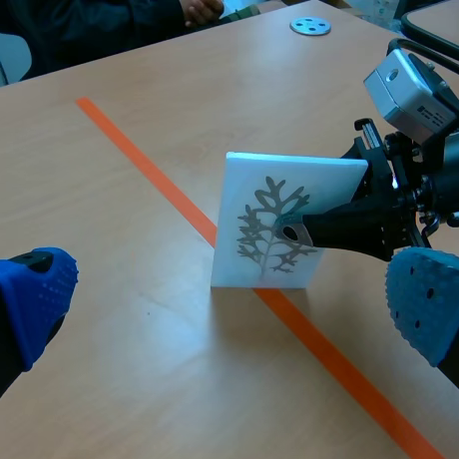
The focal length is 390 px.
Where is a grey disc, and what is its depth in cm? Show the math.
Location: (309, 26)
Endpoints: (290, 26), (330, 26)
Size in the image = 330 - 290 = 40 px
True size ≈ 7.2 cm
Distance = focal length * true size / size in the image = 390 * 7.2 / 40 = 70.2 cm
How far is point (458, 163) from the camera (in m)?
0.23
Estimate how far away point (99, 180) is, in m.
0.43
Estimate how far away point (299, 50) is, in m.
0.63
